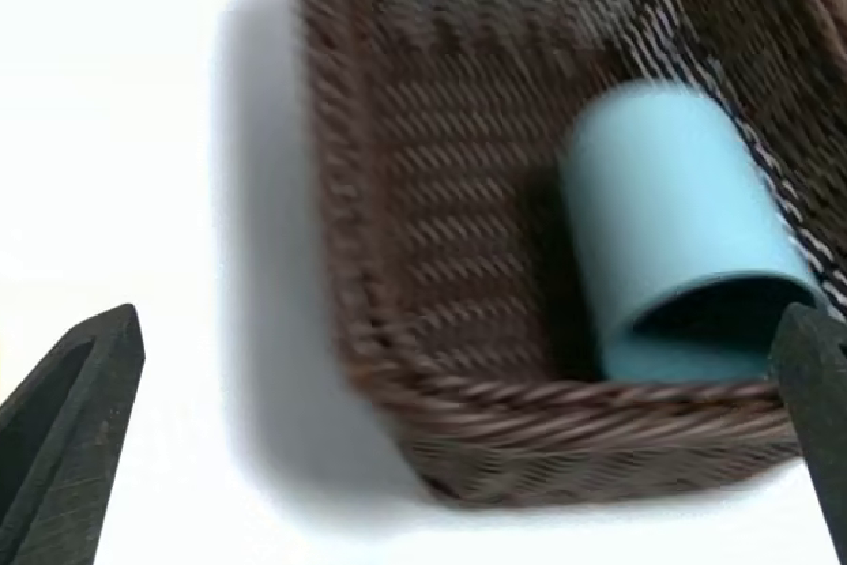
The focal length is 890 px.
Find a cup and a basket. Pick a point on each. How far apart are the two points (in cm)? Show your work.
Cup: at (674, 222), depth ≈ 31.0 cm
Basket: at (441, 195), depth ≈ 39.7 cm
Difference in the image plane ≈ 8.0 cm
Depth difference = 39.7 - 31.0 = 8.7 cm
Total distance = sqrt(difference in the image plane^2 + depth difference^2) = sqrt(8.0^2 + 8.7^2) = 11.8 cm
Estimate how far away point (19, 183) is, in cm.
37.0
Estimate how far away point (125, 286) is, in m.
0.346
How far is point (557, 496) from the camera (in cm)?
30.6
